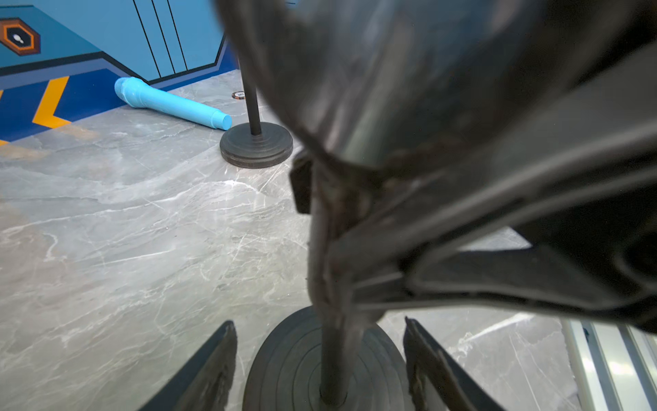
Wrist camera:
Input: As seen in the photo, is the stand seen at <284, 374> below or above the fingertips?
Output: Below
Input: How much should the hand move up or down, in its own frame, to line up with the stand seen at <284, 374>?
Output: Down 8.3 cm
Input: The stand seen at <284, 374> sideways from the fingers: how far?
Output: Left 2.6 cm
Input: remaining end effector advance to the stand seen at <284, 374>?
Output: 2.9 cm
